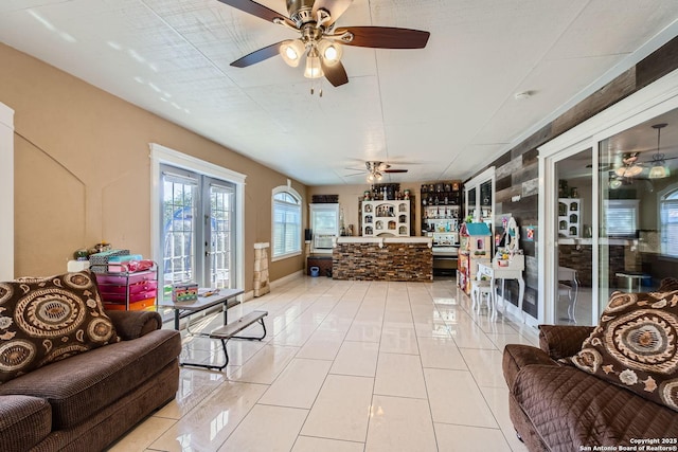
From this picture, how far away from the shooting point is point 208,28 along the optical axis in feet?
6.27

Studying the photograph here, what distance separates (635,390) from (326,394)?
183 centimetres

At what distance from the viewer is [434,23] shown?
1865 mm

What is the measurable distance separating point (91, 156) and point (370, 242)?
5825 mm

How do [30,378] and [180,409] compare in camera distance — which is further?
[180,409]

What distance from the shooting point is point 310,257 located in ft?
27.5

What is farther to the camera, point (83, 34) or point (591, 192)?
point (591, 192)

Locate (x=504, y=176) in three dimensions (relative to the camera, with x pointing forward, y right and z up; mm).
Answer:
(4836, 2742, 823)

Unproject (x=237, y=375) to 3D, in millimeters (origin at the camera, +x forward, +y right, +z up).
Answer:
(2598, -899, -1327)

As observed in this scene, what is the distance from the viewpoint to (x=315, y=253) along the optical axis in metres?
8.73

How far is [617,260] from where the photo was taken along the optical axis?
2520 mm

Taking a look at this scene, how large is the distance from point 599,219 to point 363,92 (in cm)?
249

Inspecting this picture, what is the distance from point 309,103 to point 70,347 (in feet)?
8.99

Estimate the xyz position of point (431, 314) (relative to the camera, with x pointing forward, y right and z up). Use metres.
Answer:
(4.41, 1.40, -1.34)

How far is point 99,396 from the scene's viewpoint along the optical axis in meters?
1.58

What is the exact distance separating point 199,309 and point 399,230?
6283 mm

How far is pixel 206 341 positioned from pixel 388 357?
82.3 inches

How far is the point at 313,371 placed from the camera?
105 inches

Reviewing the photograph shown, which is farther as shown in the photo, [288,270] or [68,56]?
[288,270]

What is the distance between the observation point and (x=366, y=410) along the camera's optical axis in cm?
208

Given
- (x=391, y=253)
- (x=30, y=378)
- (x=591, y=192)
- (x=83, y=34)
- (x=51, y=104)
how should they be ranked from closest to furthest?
(x=30, y=378) → (x=83, y=34) → (x=51, y=104) → (x=591, y=192) → (x=391, y=253)

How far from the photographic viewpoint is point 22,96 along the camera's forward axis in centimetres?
215

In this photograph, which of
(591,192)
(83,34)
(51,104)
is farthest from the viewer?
(591,192)
